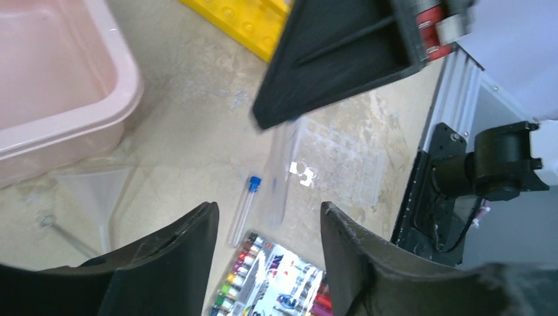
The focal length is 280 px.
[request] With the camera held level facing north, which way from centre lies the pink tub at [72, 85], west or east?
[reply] west
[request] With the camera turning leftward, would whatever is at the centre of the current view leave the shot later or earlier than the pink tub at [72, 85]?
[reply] earlier
